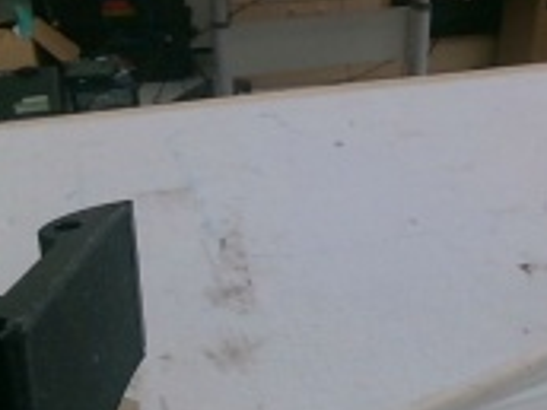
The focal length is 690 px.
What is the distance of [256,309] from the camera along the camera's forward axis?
258 millimetres

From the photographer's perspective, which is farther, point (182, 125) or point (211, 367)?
point (182, 125)

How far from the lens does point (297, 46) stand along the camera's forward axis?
2015mm

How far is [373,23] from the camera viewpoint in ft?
6.694

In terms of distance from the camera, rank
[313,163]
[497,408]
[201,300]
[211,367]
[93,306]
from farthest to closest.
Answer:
[313,163] → [201,300] → [211,367] → [497,408] → [93,306]

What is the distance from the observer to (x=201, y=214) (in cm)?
33.0

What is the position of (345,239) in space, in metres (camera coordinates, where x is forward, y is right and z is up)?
(0.303, 0.032, -0.016)

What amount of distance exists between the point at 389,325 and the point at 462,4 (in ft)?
9.038

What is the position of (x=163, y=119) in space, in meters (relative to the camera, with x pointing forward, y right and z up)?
(0.455, -0.070, 0.055)

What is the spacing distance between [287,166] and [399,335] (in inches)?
6.15

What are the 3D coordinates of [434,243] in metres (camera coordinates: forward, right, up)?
(0.298, 0.070, -0.017)

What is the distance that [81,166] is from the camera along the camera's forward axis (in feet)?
1.275

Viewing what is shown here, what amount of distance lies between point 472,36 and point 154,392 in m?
2.845

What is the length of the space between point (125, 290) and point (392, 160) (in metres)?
0.293

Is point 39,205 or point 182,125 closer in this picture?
point 39,205

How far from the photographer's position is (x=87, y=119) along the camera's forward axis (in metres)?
0.461

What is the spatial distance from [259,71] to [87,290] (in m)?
1.975

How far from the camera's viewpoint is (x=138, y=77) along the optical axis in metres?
2.799

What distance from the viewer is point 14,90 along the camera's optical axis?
1.660 m

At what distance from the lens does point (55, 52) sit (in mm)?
2512

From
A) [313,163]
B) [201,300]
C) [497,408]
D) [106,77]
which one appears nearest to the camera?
[497,408]

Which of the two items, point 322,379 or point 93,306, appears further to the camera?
point 322,379

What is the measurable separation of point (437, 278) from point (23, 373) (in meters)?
0.222
